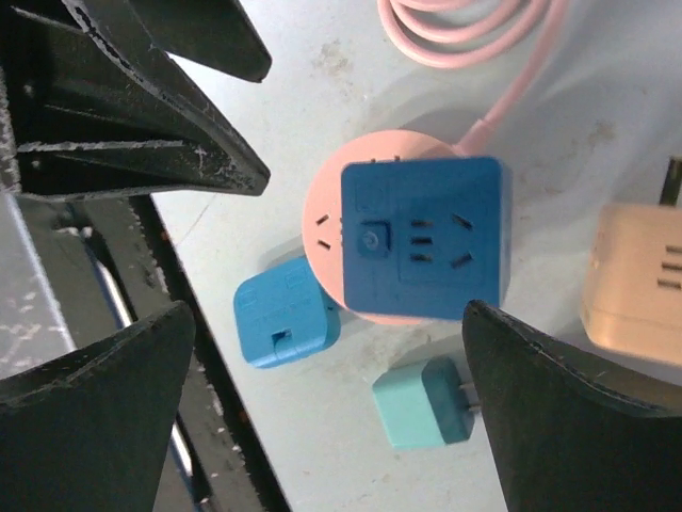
If I'm looking through this camera, how far away is the surface at (399, 396)?
(1) 25 centimeters
(2) 16 centimeters
Answer:
(1)
Compute the norm of the vector from the surface at (174, 138) to the surface at (206, 35).
(1) 15 centimeters
(2) 7 centimeters
(3) 31 centimeters
(4) 65 centimeters
Answer:
(2)
So is the surface at (174, 138) further from the camera than 24 centimeters, would you say?
(1) Yes
(2) No
Answer:
(2)
From where this photo was taken, how far away is the surface at (409, 453)?
(1) 9 centimeters
(2) 28 centimeters
(3) 16 centimeters
Answer:
(2)
